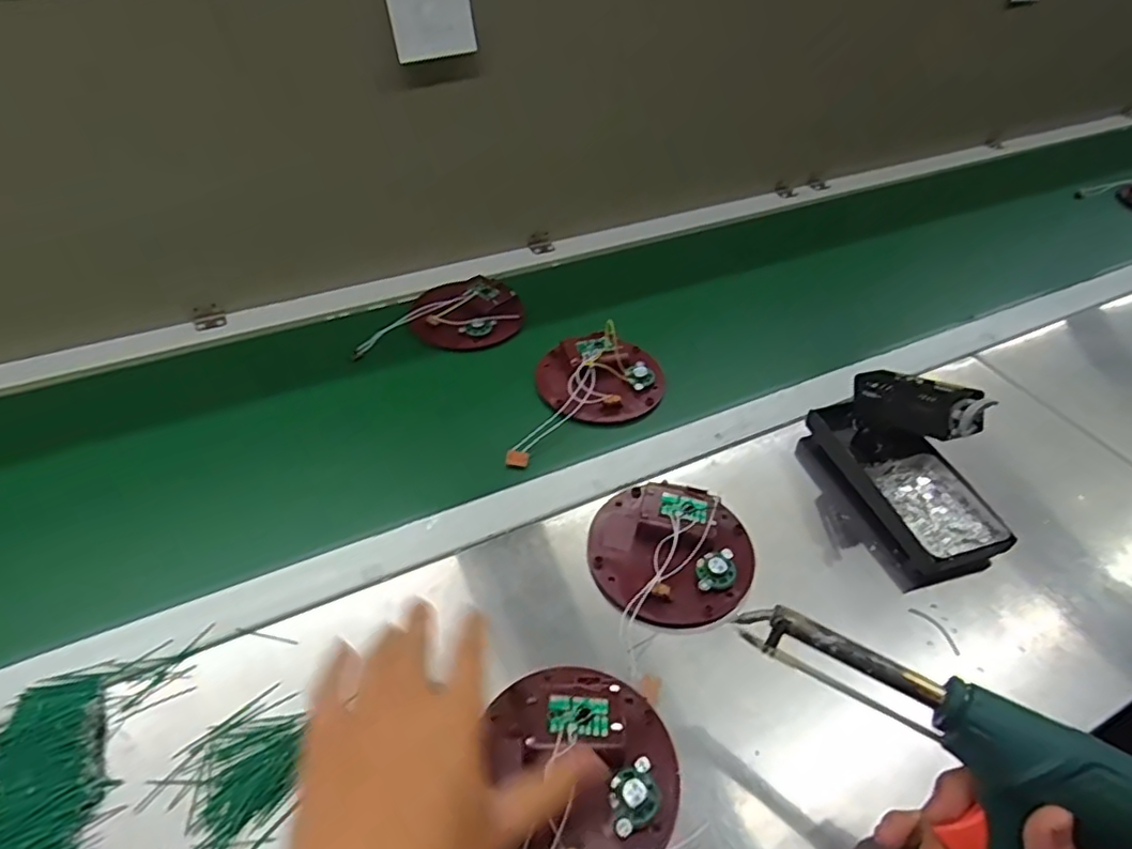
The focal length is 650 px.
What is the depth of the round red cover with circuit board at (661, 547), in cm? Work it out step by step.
Opposite edges: (586, 557), (755, 557)
Physical size ≈ 12.5 cm
Size in the image = 755 - 586 = 169 px
Depth = focal length · physical size / size in the image = 650 · 12.5 / 169 = 48.1 cm
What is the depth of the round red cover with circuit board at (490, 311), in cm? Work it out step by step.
Opposite edges: (409, 329), (522, 303)
Physical size ≈ 12.4 cm
Size in the image = √((522 - 409)² + (329 - 303)²) = 116 px
Depth = focal length · physical size / size in the image = 650 · 12.4 / 116 = 69.5 cm
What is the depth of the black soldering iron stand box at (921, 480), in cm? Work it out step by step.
Opposite edges: (864, 371), (1003, 553)
Physical size ≈ 17.7 cm
Size in the image = √((1003 - 864)² + (553 - 371)²) = 229 px
Depth = focal length · physical size / size in the image = 650 · 17.7 / 229 = 50.2 cm
